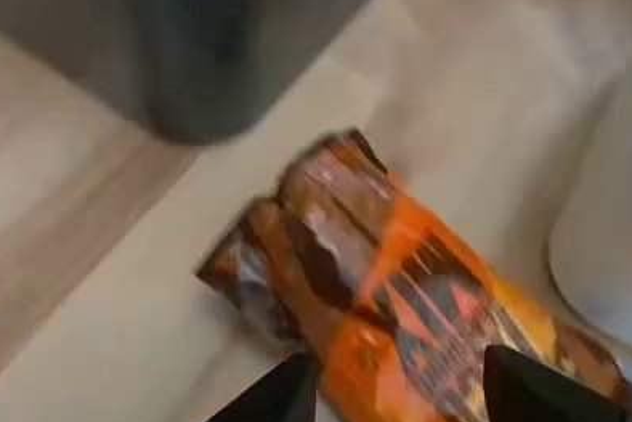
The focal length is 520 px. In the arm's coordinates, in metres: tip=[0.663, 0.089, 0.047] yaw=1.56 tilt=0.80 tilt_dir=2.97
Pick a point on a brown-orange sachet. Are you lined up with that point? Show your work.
Brown-orange sachet: at (416, 339)
Spot straight below the gripper: (370, 395)
Error right in the picture ≈ 0.011 m
Error up in the picture ≈ 0.014 m
Picture right, in the arm's axes = (cos(yaw), sin(yaw)) = (cos(1.56), sin(1.56)) = (0.011, 1.000)
Picture up, in the arm's axes = (-sin(yaw), cos(yaw)) = (-1.000, 0.011)
Move = error right × picture right + error up × picture up = 0.011 × (0.011, 1.000) + 0.014 × (-1.000, 0.011) = (-0.014, 0.011) m
Goal = tip + move = (0.663, 0.089) + (-0.014, 0.011) = (0.649, 0.100) m
Distance to move = √((-0.014)² + 0.011²) = 0.018 m
Lined up (within 0.02 m)? 0.018 < 0.02, so yes
